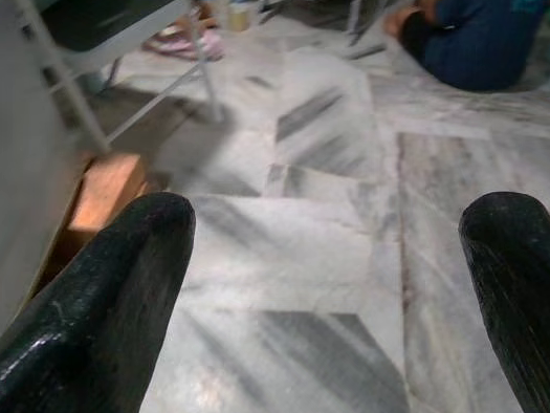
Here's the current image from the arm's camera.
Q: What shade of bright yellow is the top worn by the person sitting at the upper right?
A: It isn't yellow; it's dark blue.
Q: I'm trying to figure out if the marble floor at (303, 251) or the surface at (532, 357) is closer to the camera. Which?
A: That would be the surface at (532, 357).
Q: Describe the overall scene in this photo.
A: A gripper with two dark fingers is held over a grey and white marble floor with darker streaks. A metal-framed chair stands at the upper left, near an orange-brown object, and a person in dark clothing sits on the floor at the upper right. The picture is rather blurry.
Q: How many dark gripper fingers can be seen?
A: Two.
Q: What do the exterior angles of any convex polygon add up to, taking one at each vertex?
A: They always add up to 360 degrees.
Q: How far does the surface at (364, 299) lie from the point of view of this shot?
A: Its depth is about 92.3 centimetres.
